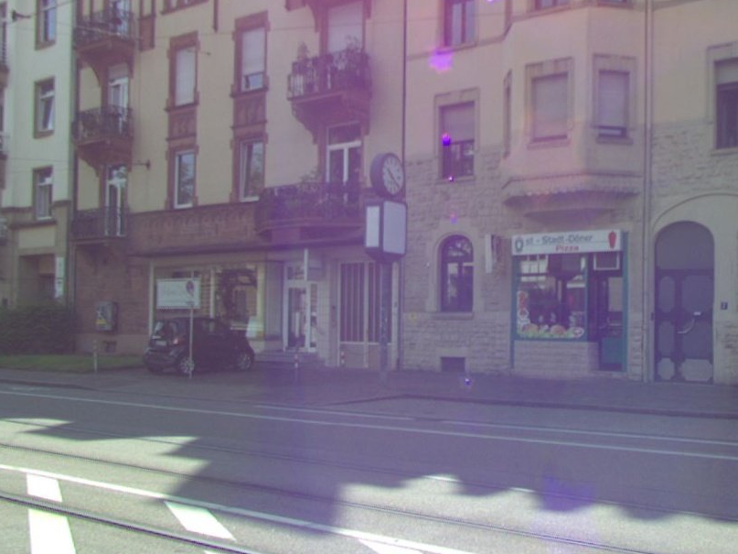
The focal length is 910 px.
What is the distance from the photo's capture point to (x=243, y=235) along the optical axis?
97.9 feet

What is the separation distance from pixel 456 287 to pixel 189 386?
8167 millimetres

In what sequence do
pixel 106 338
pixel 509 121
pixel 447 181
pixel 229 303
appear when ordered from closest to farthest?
1. pixel 509 121
2. pixel 447 181
3. pixel 106 338
4. pixel 229 303

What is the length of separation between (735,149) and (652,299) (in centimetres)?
487

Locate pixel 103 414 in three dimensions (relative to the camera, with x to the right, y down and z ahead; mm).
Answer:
(-4584, 2329, 16370)

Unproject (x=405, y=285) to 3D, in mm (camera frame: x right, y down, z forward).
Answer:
(1039, 214, 25209)

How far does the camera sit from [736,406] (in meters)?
16.3

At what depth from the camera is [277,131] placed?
29020 mm

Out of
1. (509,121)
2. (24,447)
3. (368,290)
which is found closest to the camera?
(24,447)

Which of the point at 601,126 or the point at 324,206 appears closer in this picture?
the point at 601,126

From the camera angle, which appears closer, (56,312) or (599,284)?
(599,284)

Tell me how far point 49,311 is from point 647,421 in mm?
25512

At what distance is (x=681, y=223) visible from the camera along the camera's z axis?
20.0 m

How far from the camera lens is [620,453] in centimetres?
1119

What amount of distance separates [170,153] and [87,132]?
12.0ft

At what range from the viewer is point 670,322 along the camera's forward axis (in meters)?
20.3

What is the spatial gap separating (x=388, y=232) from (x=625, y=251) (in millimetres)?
5576

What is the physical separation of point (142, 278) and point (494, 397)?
1820 cm

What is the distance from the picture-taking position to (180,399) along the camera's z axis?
2085 cm

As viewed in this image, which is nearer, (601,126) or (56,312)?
(601,126)

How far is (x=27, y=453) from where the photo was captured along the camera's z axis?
10.5 m

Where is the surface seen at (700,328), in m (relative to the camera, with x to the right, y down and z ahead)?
(7.43, 1.12, 19.85)

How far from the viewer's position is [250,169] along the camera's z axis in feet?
100
